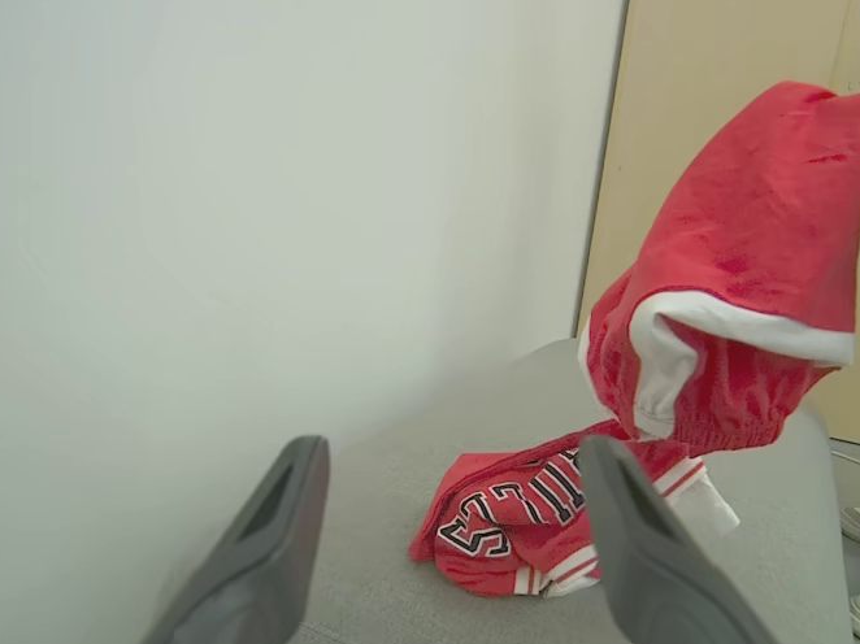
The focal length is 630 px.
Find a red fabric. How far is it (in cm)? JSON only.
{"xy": [508, 508], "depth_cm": 47.5}
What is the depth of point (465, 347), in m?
1.502
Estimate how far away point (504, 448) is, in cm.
75.2
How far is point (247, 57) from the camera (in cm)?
75.9
